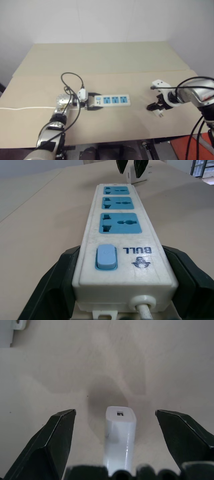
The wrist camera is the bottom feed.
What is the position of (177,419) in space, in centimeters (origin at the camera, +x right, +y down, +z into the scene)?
(4.2, 1.2, 7.7)

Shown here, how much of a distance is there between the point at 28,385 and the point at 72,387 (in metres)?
0.044

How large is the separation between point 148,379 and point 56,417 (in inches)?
3.28

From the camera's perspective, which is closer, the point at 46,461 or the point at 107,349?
the point at 46,461

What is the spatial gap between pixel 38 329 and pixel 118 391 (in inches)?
3.50

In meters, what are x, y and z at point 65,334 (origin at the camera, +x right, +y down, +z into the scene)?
(-0.035, -0.057, 0.113)

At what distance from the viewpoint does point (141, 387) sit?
0.120m

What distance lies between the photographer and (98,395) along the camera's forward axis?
12.4 centimetres

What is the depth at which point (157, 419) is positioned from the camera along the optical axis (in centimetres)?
10.0

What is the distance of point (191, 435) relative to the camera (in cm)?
6.6

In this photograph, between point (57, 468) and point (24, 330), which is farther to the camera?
point (24, 330)

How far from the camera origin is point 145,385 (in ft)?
0.390

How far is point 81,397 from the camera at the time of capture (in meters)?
0.126

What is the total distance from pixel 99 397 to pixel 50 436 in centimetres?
6.9

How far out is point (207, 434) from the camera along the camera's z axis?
0.209 ft

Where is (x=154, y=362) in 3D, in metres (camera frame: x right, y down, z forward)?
(0.043, -0.033, 0.115)

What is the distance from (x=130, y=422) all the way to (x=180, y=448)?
0.108 feet

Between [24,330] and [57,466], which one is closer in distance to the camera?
[57,466]

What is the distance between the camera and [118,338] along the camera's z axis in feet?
0.367

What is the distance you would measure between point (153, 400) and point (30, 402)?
0.388ft

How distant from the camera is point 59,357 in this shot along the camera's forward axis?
11.9cm
